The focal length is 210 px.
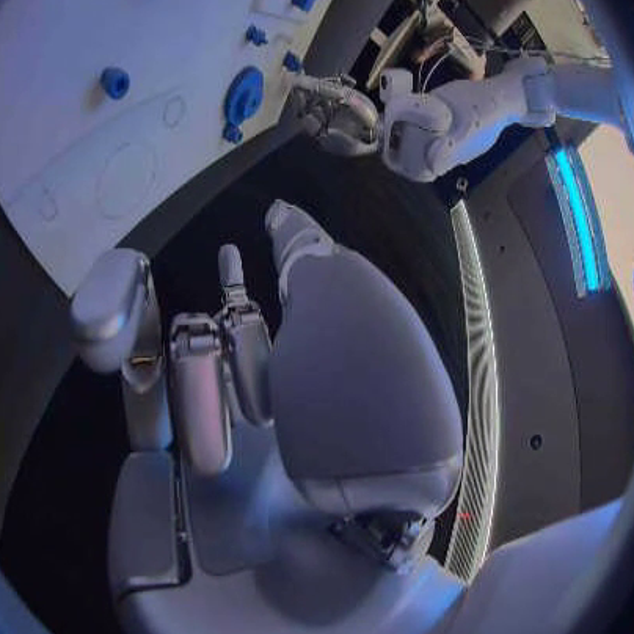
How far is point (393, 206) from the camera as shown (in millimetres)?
1390

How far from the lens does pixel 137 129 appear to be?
0.299 feet

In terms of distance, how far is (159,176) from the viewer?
14.7 centimetres

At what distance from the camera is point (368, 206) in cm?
120.9

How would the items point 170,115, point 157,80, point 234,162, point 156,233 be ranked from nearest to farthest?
point 157,80 < point 170,115 < point 156,233 < point 234,162

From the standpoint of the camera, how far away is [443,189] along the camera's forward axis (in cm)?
220.0

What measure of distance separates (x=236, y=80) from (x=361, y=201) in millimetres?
1158

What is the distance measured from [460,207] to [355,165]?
1695 mm

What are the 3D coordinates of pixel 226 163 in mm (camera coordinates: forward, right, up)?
(272, -137, 191)

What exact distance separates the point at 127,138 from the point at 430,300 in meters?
1.441

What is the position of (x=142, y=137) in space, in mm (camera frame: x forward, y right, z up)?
(100, -131, 109)

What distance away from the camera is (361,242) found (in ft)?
3.483

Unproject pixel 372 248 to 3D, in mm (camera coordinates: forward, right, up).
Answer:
(1096, 304, 288)

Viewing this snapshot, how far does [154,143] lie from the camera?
0.116 metres

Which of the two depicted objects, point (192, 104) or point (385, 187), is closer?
point (192, 104)

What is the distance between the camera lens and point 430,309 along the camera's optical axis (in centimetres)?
121.2

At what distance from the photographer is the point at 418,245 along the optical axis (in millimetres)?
1390

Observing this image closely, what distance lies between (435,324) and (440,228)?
1.007m

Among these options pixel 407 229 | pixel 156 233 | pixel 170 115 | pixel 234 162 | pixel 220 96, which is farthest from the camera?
pixel 407 229

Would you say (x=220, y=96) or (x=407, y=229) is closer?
(x=220, y=96)

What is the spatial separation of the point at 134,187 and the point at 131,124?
53 mm

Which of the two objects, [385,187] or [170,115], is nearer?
[170,115]

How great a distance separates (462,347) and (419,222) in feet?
2.738
